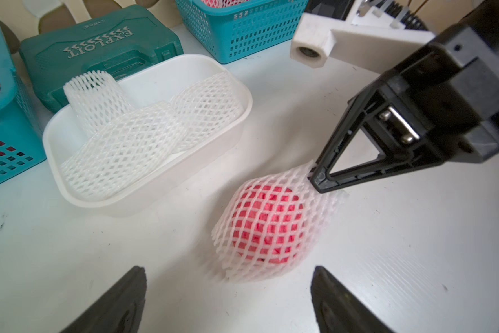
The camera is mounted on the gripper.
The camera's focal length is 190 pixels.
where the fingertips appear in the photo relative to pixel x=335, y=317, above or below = above
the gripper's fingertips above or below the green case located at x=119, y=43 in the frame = below
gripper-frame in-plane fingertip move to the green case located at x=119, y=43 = left: 0.195 m, up: 0.122 m
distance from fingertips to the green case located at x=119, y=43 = 0.404 m
